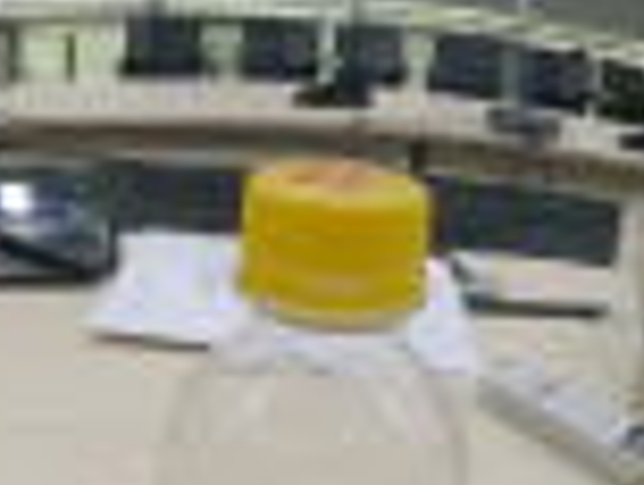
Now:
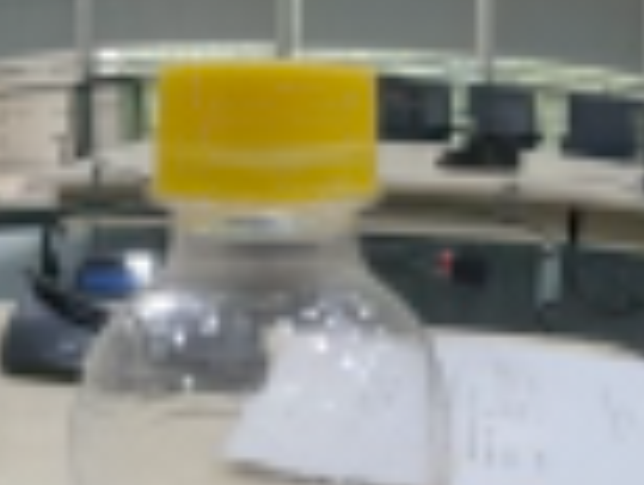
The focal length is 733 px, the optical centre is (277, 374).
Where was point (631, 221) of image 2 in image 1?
[471, 151]
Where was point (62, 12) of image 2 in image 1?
out of view
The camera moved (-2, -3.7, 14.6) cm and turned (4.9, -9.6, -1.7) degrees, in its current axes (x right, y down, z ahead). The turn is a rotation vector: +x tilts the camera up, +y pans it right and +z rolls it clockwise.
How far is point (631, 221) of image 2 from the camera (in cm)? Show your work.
In image 1: (471, 151)
Lens distortion: too large to triangulate
Estimated depth: about 149.9 cm
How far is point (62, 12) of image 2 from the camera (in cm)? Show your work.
In image 1: out of view, so can't triangulate
Estimated depth: about 455.7 cm
